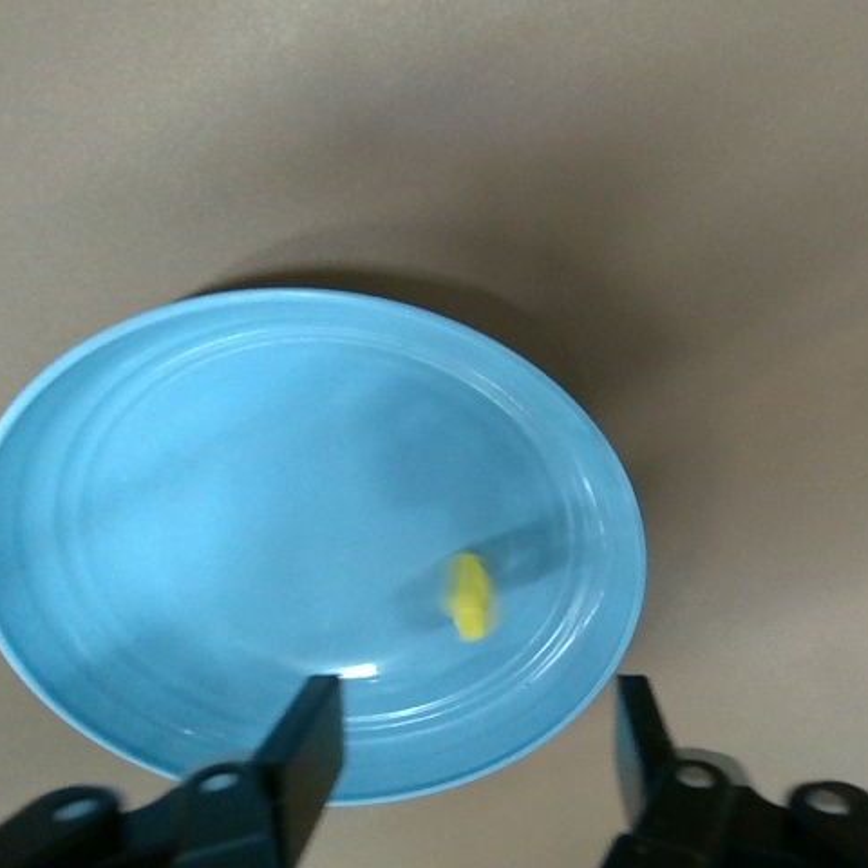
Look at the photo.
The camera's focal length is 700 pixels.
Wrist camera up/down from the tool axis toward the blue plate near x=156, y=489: up
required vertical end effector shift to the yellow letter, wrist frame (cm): up by 0.3
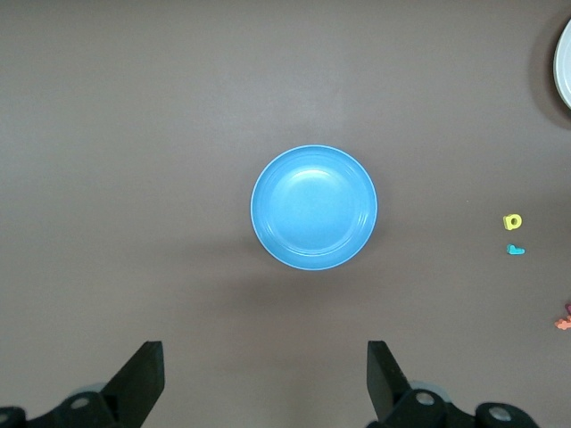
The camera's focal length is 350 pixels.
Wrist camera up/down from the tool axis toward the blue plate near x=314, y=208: up
